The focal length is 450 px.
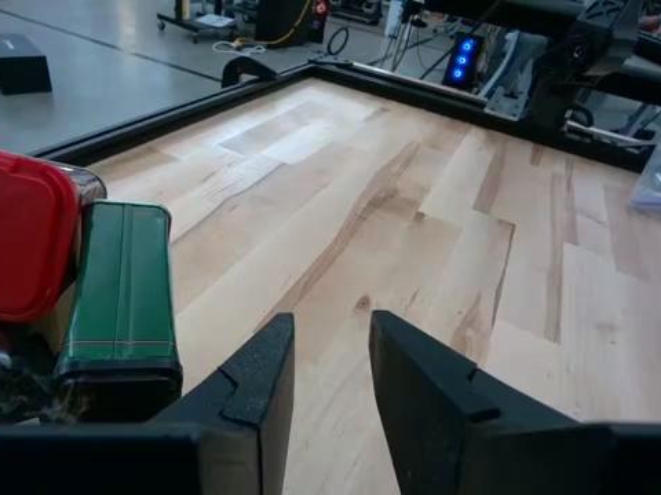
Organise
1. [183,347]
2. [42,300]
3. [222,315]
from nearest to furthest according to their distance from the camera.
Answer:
[42,300], [183,347], [222,315]

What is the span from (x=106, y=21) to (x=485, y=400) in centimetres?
575.9

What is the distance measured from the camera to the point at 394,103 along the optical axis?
71.0 cm

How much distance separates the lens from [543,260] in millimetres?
400

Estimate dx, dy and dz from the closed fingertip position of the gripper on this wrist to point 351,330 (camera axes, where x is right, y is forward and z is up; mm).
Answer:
(12, 170, -32)

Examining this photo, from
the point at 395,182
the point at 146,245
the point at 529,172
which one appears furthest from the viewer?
the point at 529,172

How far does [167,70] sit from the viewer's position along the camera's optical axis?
3.672 m

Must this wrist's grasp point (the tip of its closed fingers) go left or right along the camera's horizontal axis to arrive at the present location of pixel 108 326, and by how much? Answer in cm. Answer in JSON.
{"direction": "left", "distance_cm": 5.7}

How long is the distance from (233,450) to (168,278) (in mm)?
92

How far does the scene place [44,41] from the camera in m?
3.731

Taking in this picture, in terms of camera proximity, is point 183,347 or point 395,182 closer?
point 183,347

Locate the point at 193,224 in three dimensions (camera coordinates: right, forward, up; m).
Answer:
(-0.107, 0.341, 0.018)

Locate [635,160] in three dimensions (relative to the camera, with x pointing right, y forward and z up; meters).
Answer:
(0.420, 0.650, 0.121)

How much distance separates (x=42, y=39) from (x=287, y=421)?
4898 millimetres

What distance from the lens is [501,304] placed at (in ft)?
1.094

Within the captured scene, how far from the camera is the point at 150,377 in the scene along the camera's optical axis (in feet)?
0.333

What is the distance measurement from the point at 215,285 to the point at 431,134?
1.435 ft

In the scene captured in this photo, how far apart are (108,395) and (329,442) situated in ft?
0.458

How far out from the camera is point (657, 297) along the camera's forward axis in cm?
38.4

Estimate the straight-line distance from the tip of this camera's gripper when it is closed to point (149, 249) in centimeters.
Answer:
6.6

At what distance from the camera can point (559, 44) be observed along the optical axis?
59.4cm

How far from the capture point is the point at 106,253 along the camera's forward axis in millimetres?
128

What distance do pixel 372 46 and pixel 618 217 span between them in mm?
5745

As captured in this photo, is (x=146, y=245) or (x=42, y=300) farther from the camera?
(x=146, y=245)

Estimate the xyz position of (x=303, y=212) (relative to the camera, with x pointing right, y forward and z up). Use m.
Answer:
(-0.024, 0.390, 0.031)

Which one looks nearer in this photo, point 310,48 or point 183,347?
point 183,347

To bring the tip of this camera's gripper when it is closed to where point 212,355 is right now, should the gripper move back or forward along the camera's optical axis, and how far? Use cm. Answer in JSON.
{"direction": "forward", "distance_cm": 13.0}
